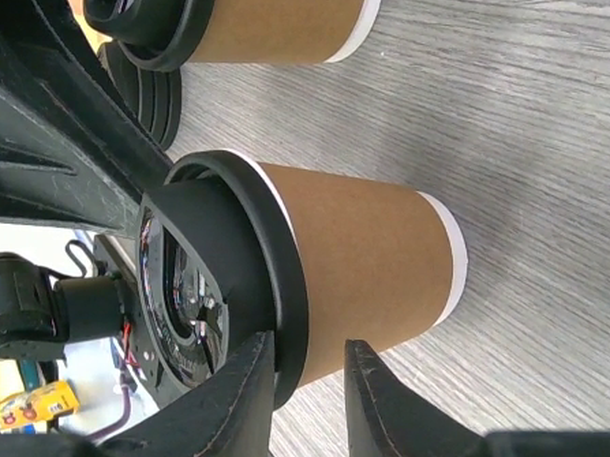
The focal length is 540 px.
end effector to the takeout coffee cup at (195, 10) axial (cm): 10
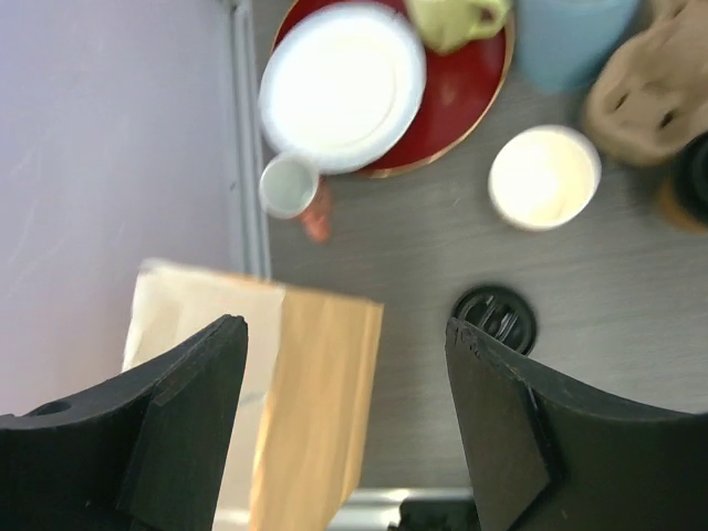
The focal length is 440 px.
end effector to the black lid at (490, 306) axial (cm): 17
